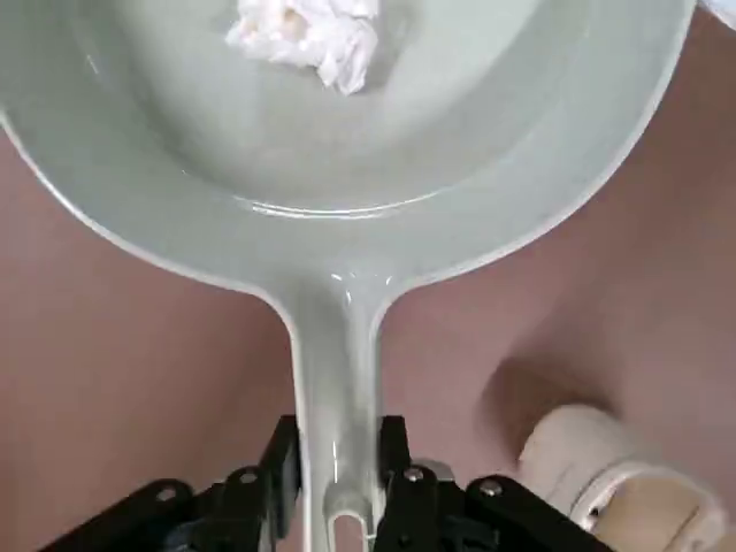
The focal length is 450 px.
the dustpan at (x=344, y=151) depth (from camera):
0.187 metres
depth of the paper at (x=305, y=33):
0.178 metres
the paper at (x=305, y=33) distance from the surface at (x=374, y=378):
0.138 metres
